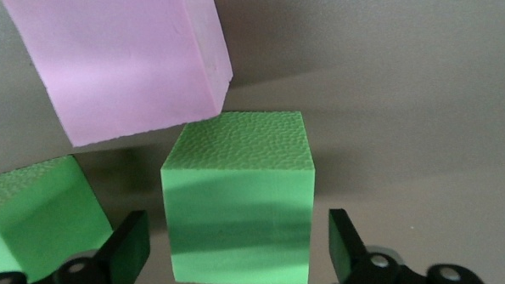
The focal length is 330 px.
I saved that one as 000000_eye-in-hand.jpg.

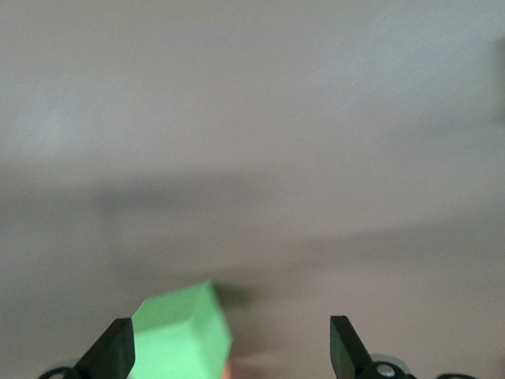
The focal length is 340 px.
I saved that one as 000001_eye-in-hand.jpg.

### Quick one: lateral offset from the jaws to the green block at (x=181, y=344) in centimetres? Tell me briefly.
About 3.7 cm left, I think.

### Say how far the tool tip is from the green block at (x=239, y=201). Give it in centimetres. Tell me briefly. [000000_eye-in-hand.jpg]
Around 3.6 cm, I'd say.

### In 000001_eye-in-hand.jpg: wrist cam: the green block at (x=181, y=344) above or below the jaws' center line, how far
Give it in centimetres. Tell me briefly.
Looks like 4.0 cm down.

